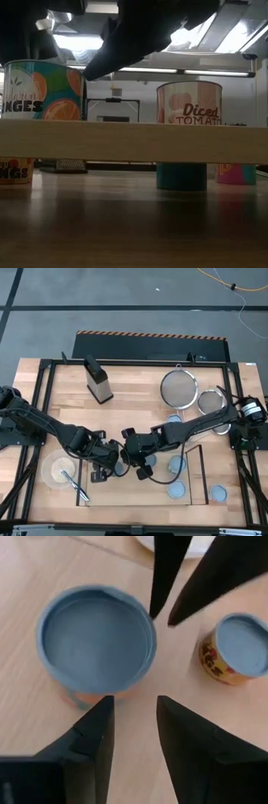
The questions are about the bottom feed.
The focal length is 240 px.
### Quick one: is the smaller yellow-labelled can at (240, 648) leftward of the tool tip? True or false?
False

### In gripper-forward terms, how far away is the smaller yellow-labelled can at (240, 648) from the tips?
Estimated 129 mm.

